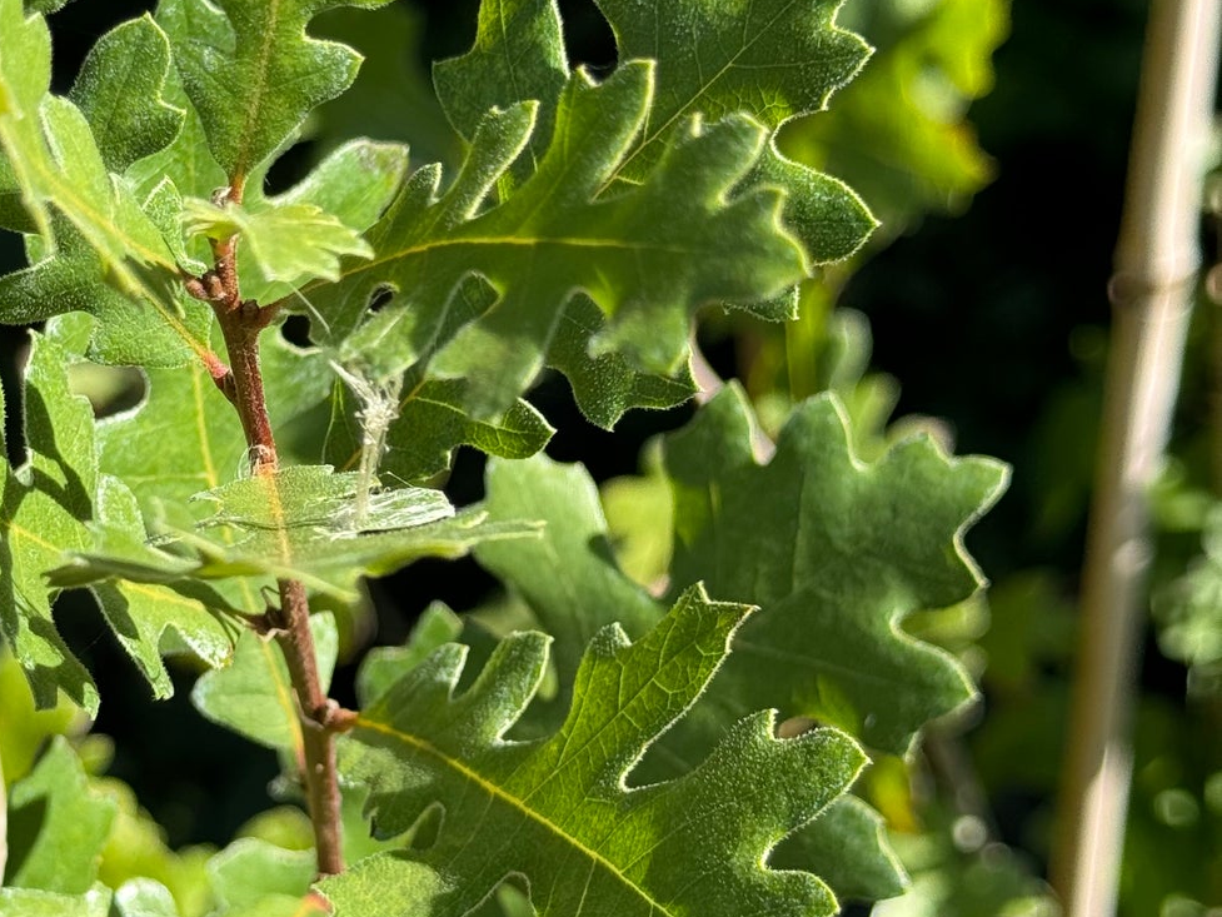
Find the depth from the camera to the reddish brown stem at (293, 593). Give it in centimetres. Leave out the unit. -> 40.3
